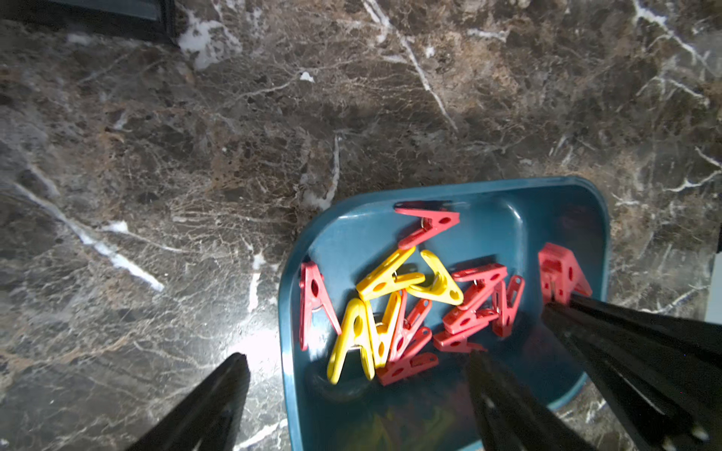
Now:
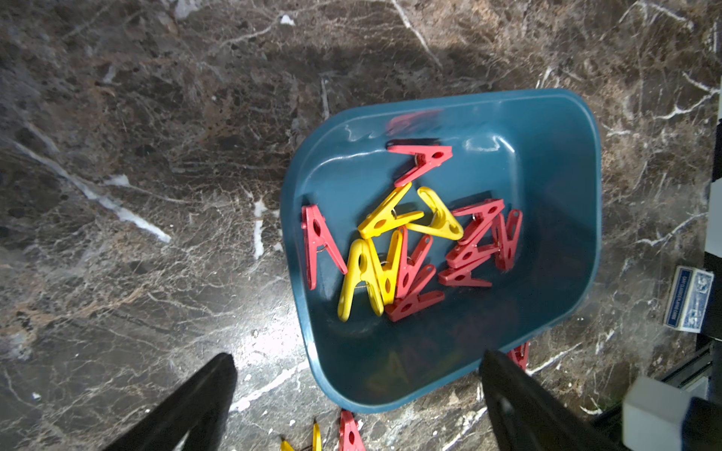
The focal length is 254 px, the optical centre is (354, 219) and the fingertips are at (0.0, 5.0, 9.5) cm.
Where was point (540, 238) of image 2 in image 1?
[540, 307]
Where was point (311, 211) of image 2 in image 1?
[311, 271]
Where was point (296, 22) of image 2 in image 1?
[316, 79]
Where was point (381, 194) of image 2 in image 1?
[384, 253]
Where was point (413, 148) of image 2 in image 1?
[421, 212]
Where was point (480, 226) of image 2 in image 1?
[481, 293]
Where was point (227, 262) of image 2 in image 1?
[219, 314]
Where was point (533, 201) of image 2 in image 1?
[536, 269]
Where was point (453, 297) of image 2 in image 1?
[447, 362]
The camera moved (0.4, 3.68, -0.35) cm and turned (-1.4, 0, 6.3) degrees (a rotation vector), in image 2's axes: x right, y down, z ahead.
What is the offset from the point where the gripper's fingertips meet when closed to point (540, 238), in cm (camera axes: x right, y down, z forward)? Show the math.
In image 1: (540, 307)
Lens distortion: small, but non-square pixels can throw off triangulation
Depth ≈ 25.0 cm
Right of the camera = (x - centre x) × depth / focal length = (540 - 354) × 25.0 / 254 = 18.3 cm
Down from the camera = (y - centre y) × depth / focal length = (238 - 219) × 25.0 / 254 = 1.9 cm
From the fingertips = (right, down, depth) - fingertips = (18.3, 1.9, 25.0) - (0.0, 5.0, 9.5) = (18.3, -3.1, 15.5) cm
Would closing now pinch that exact spot? no
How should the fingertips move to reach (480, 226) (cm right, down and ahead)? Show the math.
In image 1: (481, 293)
Lens distortion: small, but non-square pixels can throw off triangulation
Depth ≈ 23.1 cm
Right of the camera = (x - centre x) × depth / focal length = (480 - 354) × 23.1 / 254 = 11.5 cm
Down from the camera = (y - centre y) × depth / focal length = (226 - 219) × 23.1 / 254 = 0.6 cm
From the fingertips = (right, down, depth) - fingertips = (11.5, 0.6, 23.1) - (0.0, 5.0, 9.5) = (11.5, -4.4, 13.6) cm
Would closing now pinch that exact spot? no
